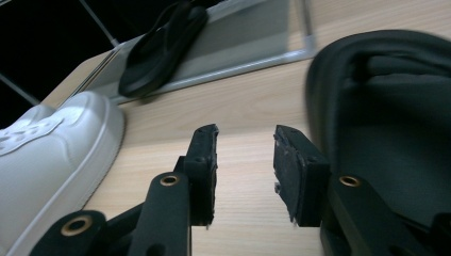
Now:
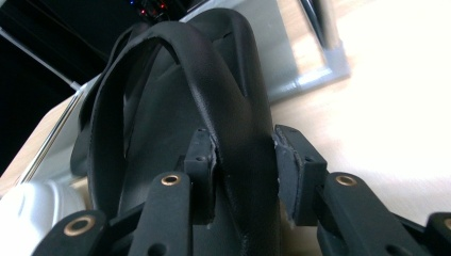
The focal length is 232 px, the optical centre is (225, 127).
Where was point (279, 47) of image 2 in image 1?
[280, 35]
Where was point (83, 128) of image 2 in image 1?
[130, 66]
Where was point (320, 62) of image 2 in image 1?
[301, 45]
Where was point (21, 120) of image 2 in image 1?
[48, 68]
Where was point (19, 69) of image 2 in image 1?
[55, 23]
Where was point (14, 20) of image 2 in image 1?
out of view
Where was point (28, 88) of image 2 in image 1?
[59, 41]
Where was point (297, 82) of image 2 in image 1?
[284, 57]
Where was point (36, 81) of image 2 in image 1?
[67, 37]
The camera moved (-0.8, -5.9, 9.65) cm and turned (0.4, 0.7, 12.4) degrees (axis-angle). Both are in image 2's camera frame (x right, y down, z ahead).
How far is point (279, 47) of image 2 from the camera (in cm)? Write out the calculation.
Same point in image 1: (280, 35)
Lens distortion: small
Without the rotation = (280, 35) rotated by (-0.4, -0.7, -12.4) degrees = (256, 28)
Parallax in x = 256 - 279 = -23 px
Pixels from centre = 256 - 225 = 31 px
Depth = (focal length * move right - pixels from centre * move ahead) / parallax = (232 * (-0.8) - 31 * 9.65) / (-23) = (-185.6 - 299.15) / (-23) = -484.75 / (-23) = 21.1 cm
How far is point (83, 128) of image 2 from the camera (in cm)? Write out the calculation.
Same point in image 1: (130, 66)
Lens distortion: small
Without the rotation = (130, 66) rotated by (-0.4, -0.7, -12.4) degrees = (116, 90)
Parallax in y = 90 - 128 = -38 px
Pixels from centre = 90 - 127 = -37 px
Depth = (focal length * move down - pixels from centre * move ahead) / parallax = (232 * (-5.9) - (-37) * 9.65) / (-38) = (-1368.8 - (-357.05)) / (-38) = -1011.75 / (-38) = 26.6 cm
